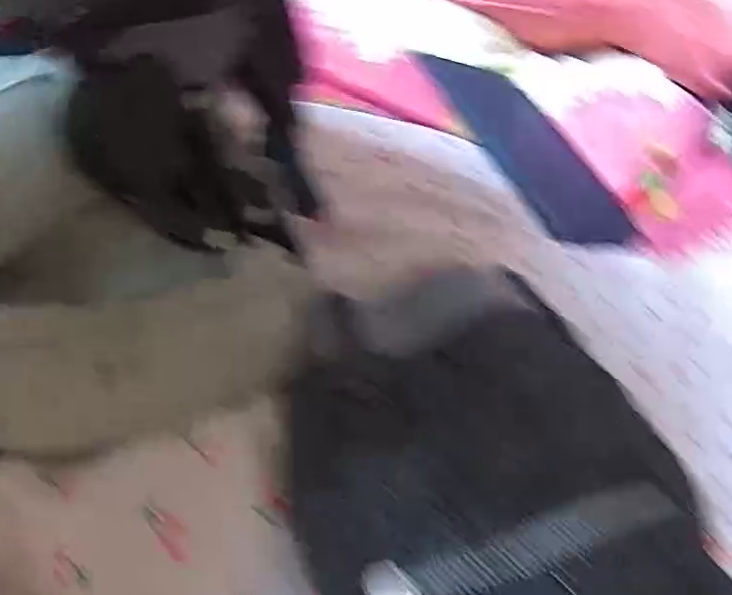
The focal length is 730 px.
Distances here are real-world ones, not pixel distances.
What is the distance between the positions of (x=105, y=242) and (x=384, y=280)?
152mm

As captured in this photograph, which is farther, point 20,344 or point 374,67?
point 374,67

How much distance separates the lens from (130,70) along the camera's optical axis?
0.227m

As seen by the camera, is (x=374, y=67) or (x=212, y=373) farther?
(x=374, y=67)

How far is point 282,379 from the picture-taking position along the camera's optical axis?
0.287 metres

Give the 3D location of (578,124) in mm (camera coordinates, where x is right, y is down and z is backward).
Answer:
(207, -182, -708)

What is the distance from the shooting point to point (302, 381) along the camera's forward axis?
28.5cm

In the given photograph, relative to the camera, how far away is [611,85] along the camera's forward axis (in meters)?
0.735

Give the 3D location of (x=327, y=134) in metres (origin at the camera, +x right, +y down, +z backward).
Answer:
(-0.025, -0.101, -0.445)

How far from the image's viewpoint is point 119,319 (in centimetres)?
24.9

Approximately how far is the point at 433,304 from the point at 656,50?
1.991 ft

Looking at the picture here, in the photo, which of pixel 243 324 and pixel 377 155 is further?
pixel 377 155

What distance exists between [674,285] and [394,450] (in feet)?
1.158

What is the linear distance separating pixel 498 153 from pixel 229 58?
1.153 ft

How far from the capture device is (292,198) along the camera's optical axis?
34.5 centimetres

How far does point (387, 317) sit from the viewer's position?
0.324 m

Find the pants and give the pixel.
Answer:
[483, 448]

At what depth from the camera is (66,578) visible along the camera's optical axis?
0.202 meters
